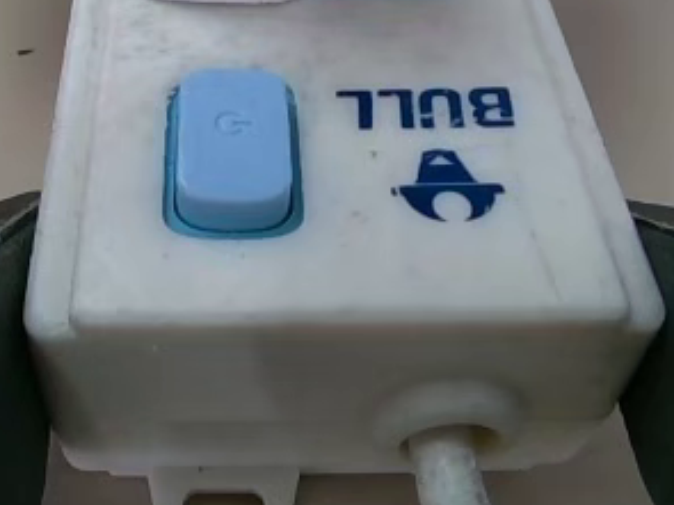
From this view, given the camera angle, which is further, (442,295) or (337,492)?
(337,492)

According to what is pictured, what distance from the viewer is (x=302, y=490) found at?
106mm

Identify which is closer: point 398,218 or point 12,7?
point 398,218

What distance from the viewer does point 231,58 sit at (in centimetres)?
9.0

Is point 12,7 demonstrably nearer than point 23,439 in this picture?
No

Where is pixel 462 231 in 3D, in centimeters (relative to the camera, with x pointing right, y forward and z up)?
(1.1, 8.1, 0.2)

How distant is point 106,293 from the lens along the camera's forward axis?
7.5 centimetres

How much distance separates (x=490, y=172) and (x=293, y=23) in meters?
0.03

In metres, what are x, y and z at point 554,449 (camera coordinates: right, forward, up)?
(0.021, 0.094, -0.019)

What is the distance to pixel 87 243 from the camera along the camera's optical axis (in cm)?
7.7

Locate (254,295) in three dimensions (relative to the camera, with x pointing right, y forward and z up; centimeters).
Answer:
(-0.7, 7.6, -0.3)

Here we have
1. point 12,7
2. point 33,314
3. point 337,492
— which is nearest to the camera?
point 33,314

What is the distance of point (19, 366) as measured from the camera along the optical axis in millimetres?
78

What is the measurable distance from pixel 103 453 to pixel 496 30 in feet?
0.20

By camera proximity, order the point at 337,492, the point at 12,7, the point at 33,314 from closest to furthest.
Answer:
1. the point at 33,314
2. the point at 337,492
3. the point at 12,7

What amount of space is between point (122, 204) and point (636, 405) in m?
0.05

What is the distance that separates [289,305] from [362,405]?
0.01 metres

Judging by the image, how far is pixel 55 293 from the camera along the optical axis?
7.5 cm

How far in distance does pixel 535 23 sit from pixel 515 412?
4.2 centimetres

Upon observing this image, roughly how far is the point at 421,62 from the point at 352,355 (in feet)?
0.11

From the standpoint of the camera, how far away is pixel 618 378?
0.09m

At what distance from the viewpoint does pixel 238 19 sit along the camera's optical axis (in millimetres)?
94

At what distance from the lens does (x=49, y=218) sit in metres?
0.08
